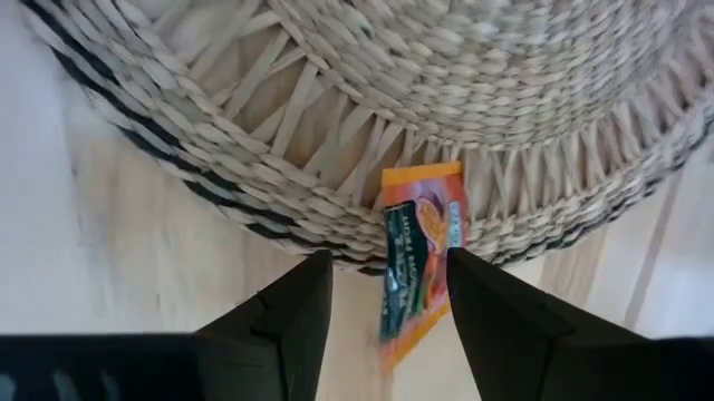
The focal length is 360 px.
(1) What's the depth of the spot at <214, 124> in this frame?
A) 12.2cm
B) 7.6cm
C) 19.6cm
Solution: A
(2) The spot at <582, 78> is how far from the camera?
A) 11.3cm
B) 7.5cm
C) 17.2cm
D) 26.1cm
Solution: C
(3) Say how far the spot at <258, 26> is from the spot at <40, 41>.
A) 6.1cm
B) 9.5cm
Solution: A
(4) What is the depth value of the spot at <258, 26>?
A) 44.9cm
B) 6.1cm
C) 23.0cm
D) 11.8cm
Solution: D
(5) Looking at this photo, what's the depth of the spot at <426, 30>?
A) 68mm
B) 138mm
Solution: B
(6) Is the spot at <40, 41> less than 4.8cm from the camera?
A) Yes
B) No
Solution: B
